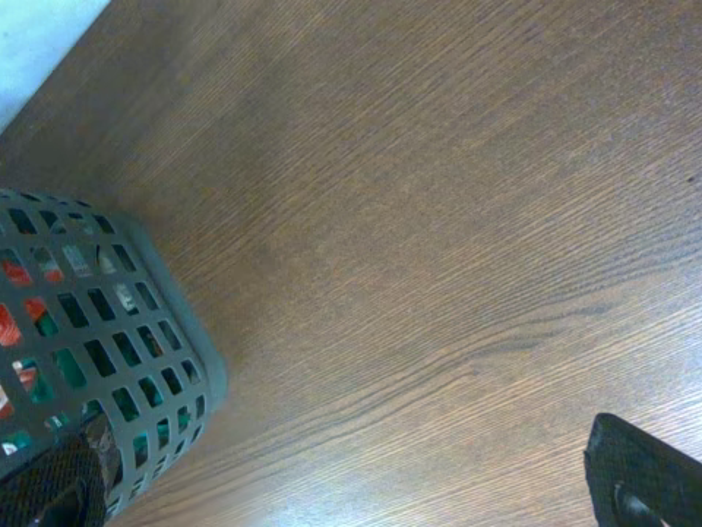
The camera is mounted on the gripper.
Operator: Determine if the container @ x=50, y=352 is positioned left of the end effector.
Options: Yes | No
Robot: Yes
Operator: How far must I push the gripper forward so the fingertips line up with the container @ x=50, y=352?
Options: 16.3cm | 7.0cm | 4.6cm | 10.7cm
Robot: 16.3cm
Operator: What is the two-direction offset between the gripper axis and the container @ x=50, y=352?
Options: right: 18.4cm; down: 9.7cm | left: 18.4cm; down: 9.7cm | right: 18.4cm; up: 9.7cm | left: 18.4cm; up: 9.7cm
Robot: left: 18.4cm; down: 9.7cm
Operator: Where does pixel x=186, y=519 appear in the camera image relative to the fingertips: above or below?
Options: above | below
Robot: below
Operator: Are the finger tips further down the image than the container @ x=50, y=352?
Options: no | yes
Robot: yes
